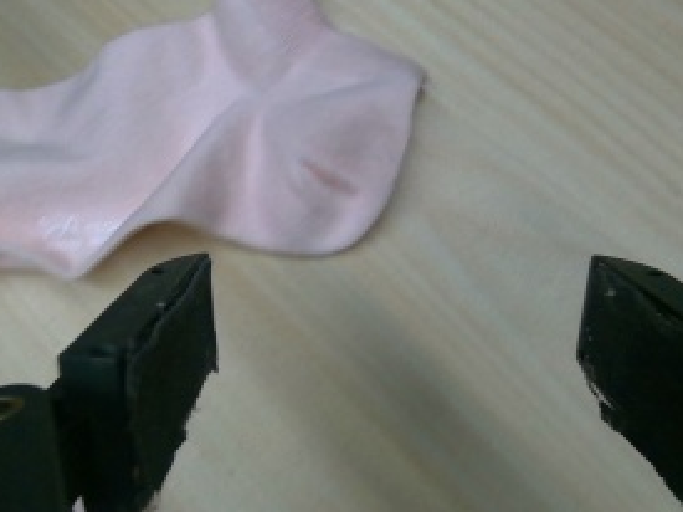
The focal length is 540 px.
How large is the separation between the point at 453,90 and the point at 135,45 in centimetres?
10.6

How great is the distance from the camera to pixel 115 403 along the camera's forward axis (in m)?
0.067

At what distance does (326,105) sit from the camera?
0.570 feet

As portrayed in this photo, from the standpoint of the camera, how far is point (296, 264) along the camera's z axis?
16.3cm

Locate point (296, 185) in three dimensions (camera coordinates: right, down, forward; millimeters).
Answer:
(-14, -22, 167)

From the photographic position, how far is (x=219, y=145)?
0.550 ft

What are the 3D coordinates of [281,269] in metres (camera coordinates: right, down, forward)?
(-0.018, 0.004, 0.163)

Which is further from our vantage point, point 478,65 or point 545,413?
point 478,65

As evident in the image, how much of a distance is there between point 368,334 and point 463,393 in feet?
0.104

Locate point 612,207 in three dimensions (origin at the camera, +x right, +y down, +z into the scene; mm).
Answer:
(84, -15, 165)

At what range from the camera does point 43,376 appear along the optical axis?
0.514ft

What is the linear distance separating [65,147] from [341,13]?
9.9 centimetres

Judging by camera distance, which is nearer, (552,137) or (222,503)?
(222,503)

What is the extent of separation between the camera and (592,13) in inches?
7.10

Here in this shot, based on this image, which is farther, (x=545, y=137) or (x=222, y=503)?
(x=545, y=137)

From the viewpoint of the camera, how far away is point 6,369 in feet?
0.517

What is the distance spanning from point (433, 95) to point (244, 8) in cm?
7.0

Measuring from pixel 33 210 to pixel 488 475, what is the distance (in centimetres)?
14.8

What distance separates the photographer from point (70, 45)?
18.1 cm

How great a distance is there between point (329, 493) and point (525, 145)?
0.393ft

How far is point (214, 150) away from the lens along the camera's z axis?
0.546 feet
